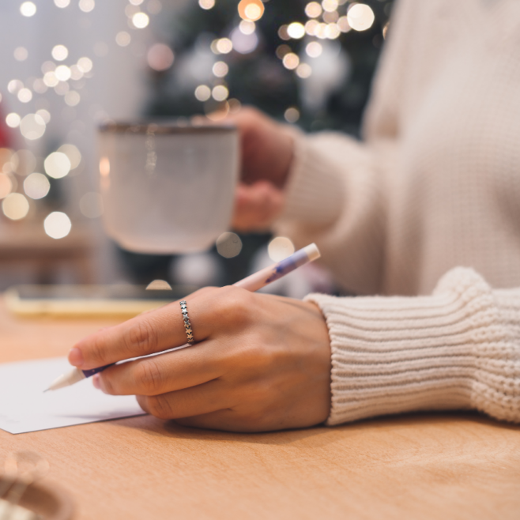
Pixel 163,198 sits 679 mm from the camera.
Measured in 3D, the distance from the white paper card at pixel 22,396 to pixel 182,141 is 182 mm.
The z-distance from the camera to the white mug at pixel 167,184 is 675 mm.
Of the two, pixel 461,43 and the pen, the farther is pixel 461,43.
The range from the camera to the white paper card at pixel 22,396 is 621 mm.
